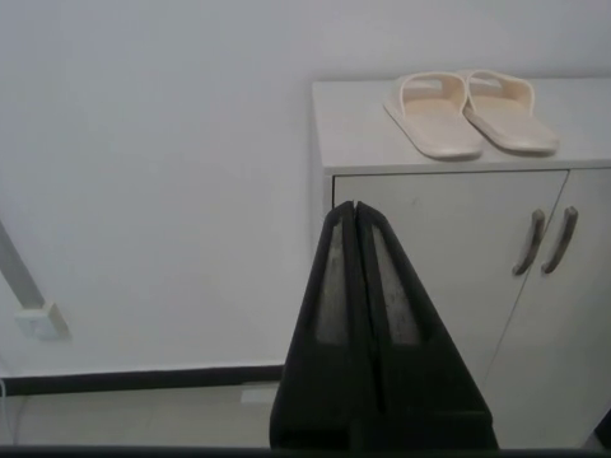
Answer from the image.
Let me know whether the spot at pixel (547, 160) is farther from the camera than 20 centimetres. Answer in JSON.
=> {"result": true}
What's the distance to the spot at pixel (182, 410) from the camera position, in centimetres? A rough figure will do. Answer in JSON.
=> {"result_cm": 79}
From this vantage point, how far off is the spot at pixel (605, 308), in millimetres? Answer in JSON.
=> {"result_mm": 443}
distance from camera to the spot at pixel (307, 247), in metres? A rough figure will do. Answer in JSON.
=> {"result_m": 0.65}
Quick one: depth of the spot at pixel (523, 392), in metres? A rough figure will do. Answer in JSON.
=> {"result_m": 0.53}
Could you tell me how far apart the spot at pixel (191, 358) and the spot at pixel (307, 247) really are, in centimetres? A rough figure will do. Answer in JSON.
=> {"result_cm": 33}
